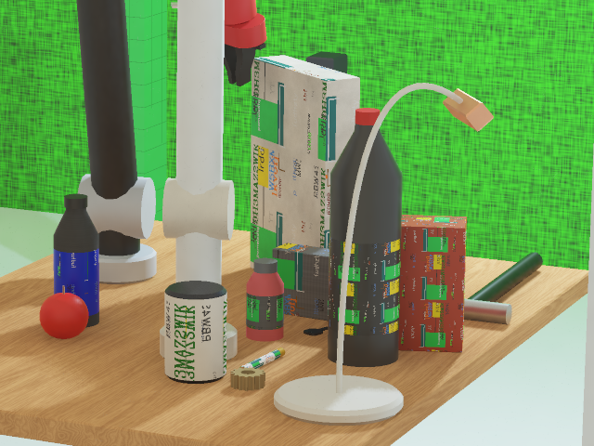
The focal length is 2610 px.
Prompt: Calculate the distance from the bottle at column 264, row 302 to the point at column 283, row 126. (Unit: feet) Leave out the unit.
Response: 1.1

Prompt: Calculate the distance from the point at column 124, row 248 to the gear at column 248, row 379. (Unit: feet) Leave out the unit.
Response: 1.8

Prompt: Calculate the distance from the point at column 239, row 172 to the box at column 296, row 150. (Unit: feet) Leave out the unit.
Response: 10.5

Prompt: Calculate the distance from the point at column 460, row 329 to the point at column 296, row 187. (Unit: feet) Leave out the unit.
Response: 1.3

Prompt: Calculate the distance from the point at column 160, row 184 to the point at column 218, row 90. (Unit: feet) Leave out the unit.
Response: 9.6

